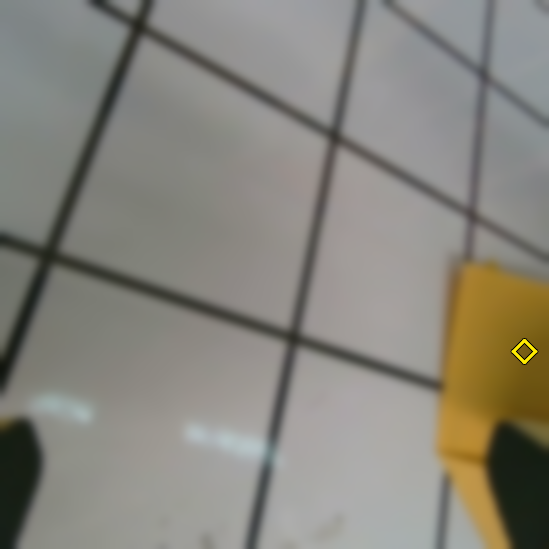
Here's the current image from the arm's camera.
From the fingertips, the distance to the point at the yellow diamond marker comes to 21.6 cm.
